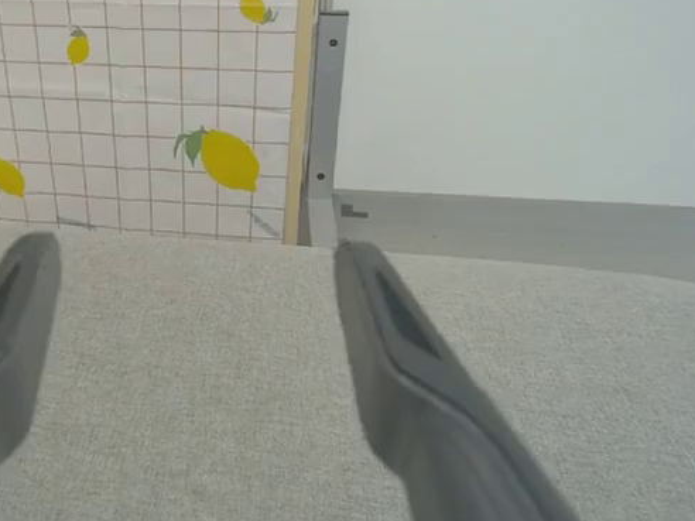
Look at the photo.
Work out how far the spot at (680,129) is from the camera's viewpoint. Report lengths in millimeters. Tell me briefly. The spot at (680,129) has a depth from the camera of 1163 mm.
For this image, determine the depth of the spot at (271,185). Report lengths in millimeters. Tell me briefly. The camera sees the spot at (271,185) at a depth of 973 mm.
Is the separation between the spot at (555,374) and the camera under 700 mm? Yep.
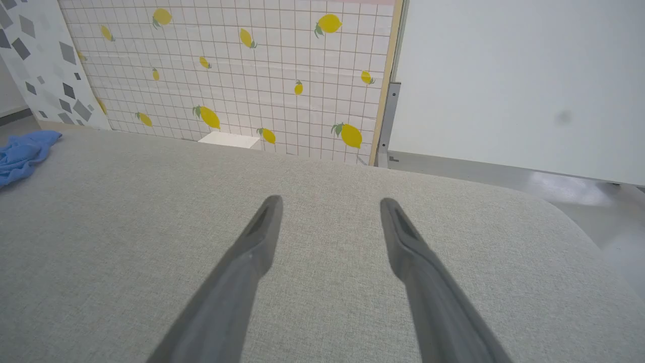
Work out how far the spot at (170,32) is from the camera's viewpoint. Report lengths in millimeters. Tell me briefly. The spot at (170,32) has a depth from the camera of 868 mm.
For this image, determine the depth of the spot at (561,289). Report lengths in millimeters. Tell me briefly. The camera sees the spot at (561,289) at a depth of 242 mm.
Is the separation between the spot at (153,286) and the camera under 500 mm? Yep.
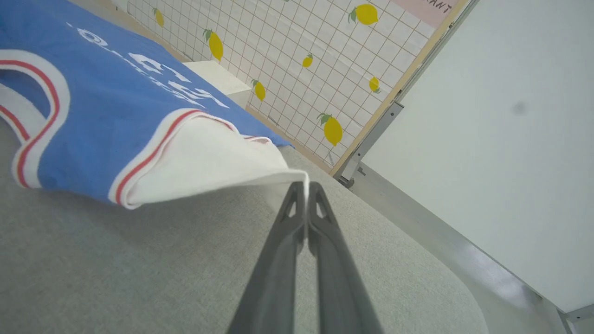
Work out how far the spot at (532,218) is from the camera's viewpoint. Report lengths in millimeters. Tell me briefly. The spot at (532,218) has a depth from the camera of 818 mm.
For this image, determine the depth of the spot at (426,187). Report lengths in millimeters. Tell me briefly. The camera sees the spot at (426,187) at a depth of 956 mm.
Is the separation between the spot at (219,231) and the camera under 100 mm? Nope.
